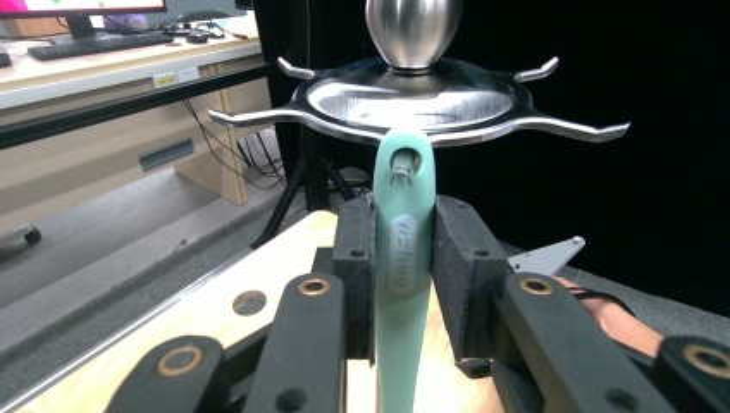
From the camera's viewpoint, the farther of the spot at pixel (338, 148) and the spot at pixel (28, 376) is the spot at pixel (338, 148).
From the lens, the spot at pixel (173, 241) is about 1.63 m away.
Straight-line distance, the spot at pixel (574, 67) to the spot at pixel (572, 226): 0.52 m.
The distance from the camera to the spot at pixel (47, 236) is 1.64 m.
Out of the spot at pixel (572, 226) and the spot at pixel (701, 217), closest to the camera is the spot at pixel (701, 217).
